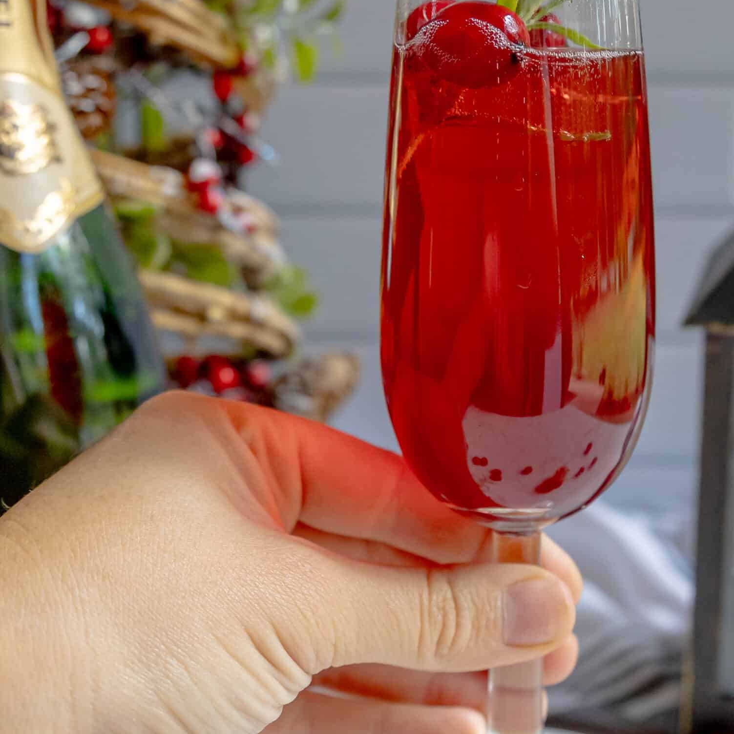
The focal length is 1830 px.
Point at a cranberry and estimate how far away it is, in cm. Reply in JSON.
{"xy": [472, 44], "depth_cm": 33.8}
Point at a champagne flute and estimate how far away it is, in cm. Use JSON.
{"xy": [517, 349], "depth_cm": 34.7}
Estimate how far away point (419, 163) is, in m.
0.356
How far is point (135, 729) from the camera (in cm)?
33.6
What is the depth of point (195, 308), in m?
0.528
